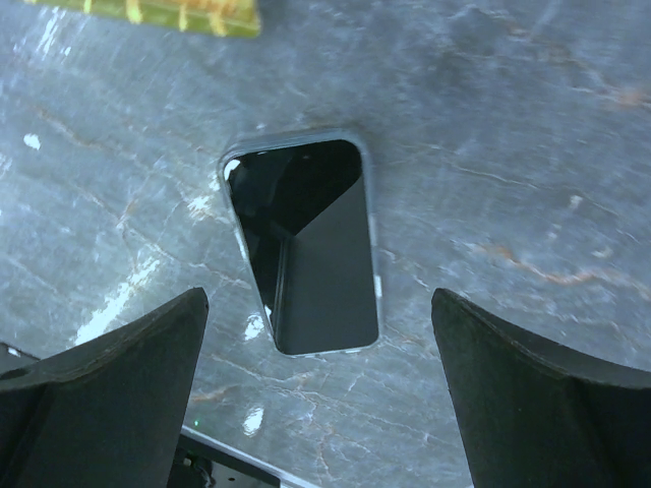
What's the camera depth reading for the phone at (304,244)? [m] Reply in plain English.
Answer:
Estimated at 0.222m.
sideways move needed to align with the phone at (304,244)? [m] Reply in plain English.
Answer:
For the phone at (304,244): 0.008m left.
